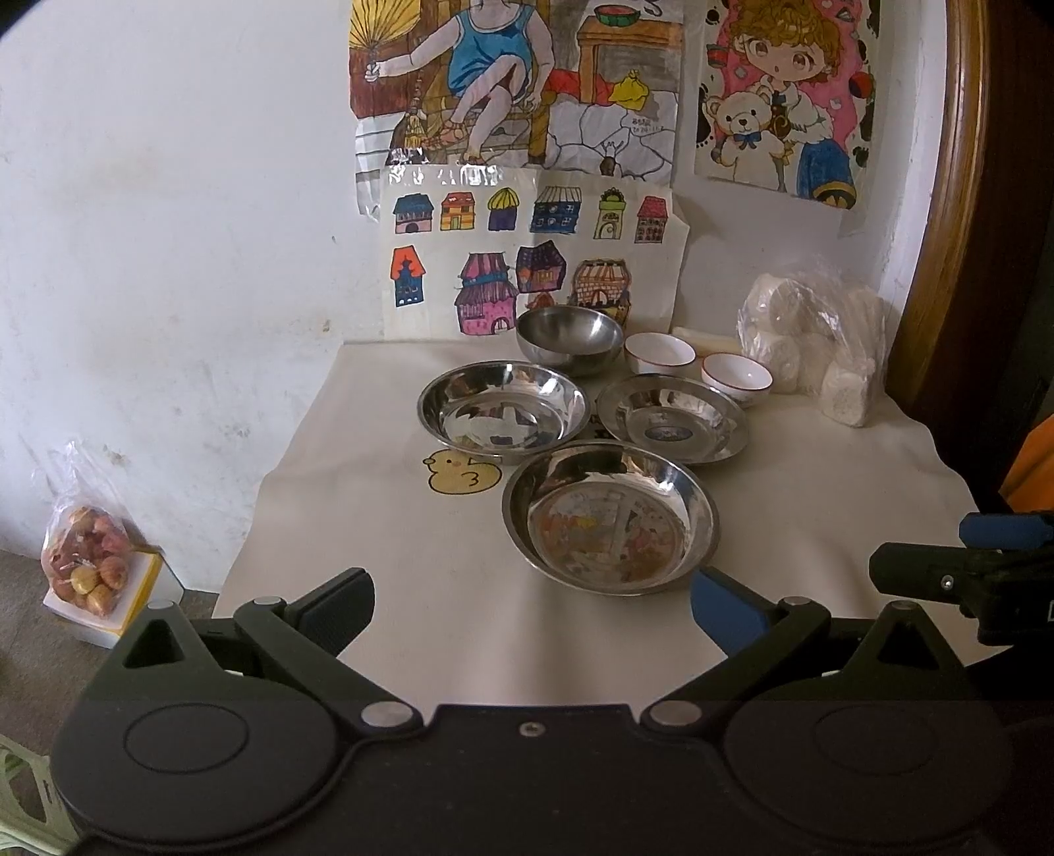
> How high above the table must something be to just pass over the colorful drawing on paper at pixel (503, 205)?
~19.5 centimeters.
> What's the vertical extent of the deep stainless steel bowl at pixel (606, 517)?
~2.4 centimeters.
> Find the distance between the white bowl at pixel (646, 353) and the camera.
~58.6 centimeters.
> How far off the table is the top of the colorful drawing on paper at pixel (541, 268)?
~12.7 centimeters.
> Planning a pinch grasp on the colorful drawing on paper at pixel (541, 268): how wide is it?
~6.5 centimeters.
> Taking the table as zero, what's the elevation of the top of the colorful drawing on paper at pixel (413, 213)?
~19.4 centimeters.
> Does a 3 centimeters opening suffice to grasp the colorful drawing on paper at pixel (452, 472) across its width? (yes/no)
No.
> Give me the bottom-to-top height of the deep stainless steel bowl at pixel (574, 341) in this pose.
~4.9 centimeters.
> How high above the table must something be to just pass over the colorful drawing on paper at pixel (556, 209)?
~20.2 centimeters.
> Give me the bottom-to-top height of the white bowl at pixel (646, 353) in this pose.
~3.3 centimeters.
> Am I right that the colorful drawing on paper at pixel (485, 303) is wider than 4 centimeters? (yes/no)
Yes.
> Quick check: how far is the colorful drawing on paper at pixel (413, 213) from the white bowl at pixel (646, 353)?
~33.3 centimeters.
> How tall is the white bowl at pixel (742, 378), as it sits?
~3.5 centimeters.
